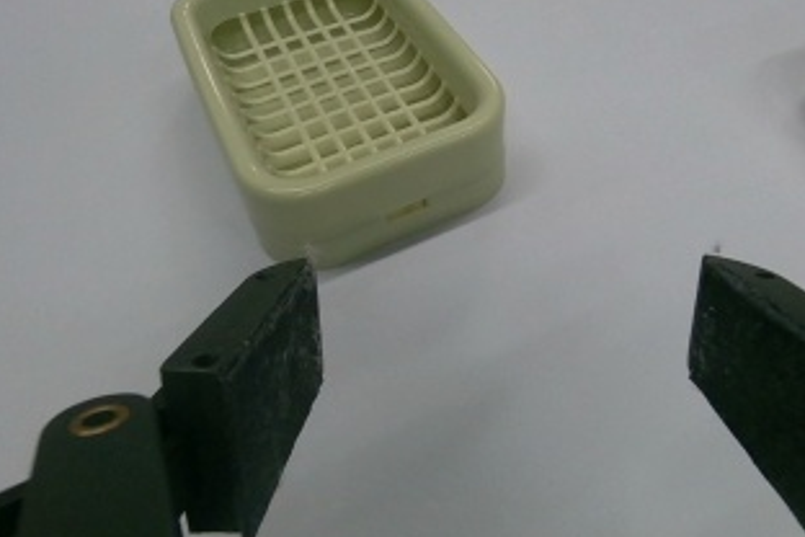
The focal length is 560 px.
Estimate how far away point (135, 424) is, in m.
0.063
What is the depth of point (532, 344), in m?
0.158
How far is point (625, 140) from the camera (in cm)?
20.4
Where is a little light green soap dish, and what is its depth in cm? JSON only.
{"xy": [352, 94], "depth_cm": 19.8}
